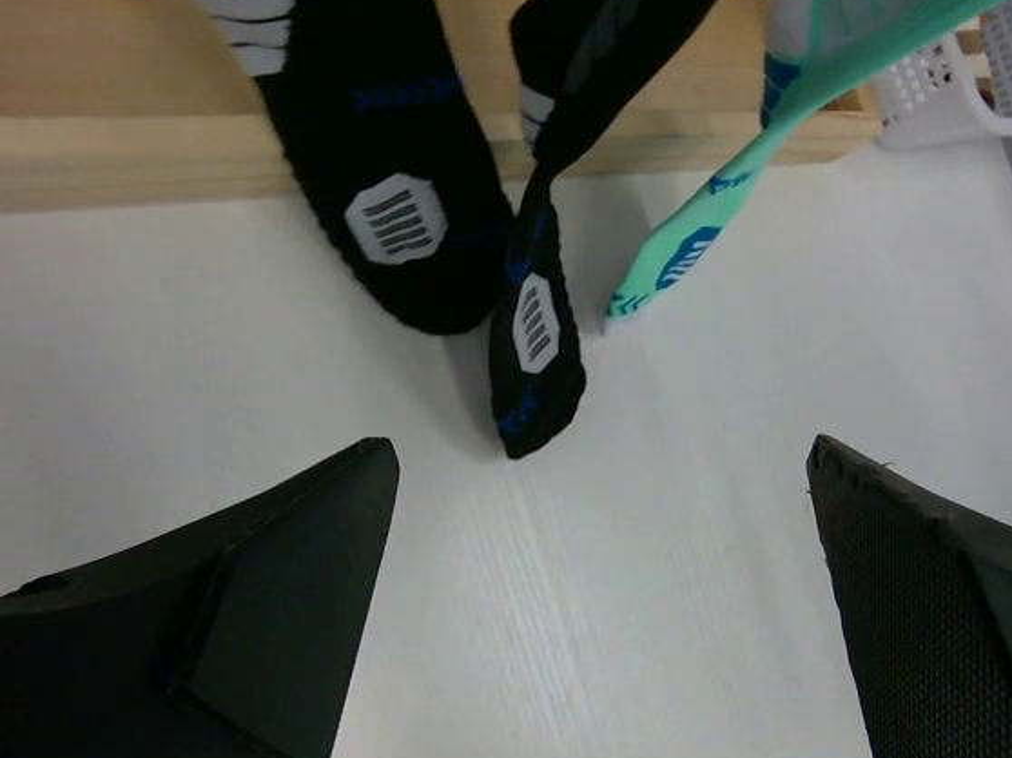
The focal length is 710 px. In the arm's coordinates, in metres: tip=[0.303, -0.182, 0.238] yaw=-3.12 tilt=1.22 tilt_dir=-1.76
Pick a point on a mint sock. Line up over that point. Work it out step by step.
Mint sock: pixel (853, 9)
Where the gripper would land: (372, 524)
Gap right in the image ≈ 0.147 m
Gap up in the image ≈ 0.212 m
Image right, in the arm's axes = (cos(yaw), sin(yaw)) = (cos(-3.12), sin(-3.12)) = (-1.000, -0.022)
Image up, in the arm's axes = (-sin(yaw), cos(yaw)) = (0.022, -1.000)
Move = gap right × image right + gap up × image up = 0.147 × (-1.000, -0.022) + 0.212 × (0.022, -1.000) = (-0.142, -0.215) m
Target = tip + move = (0.303, -0.182) + (-0.142, -0.215) = (0.161, -0.397) m
Distance to move = √((-0.142)² + (-0.215)²) = 0.258 m
Lined up before moving (within 0.02 m)? 0.258 ≥ 0.02, so no
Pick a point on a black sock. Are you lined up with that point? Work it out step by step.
Black sock: pixel (329, 19)
Where the gripper would land: (372, 524)
Gap right in the image ≈ -0.056 m
Gap up in the image ≈ 0.165 m
Image right, in the arm's axes = (cos(yaw), sin(yaw)) = (cos(-3.12), sin(-3.12)) = (-1.000, -0.022)
Image up, in the arm's axes = (-sin(yaw), cos(yaw)) = (0.022, -1.000)
Move = gap right × image right + gap up × image up = -0.056 × (-1.000, -0.022) + 0.165 × (0.022, -1.000) = (0.060, -0.164) m
Target = tip + move = (0.303, -0.182) + (0.060, -0.164) = (0.363, -0.346) m
Distance to move = √(0.060² + (-0.164)²) = 0.175 m
Lined up (within 0.02 m)? 0.175 ≥ 0.02, so no
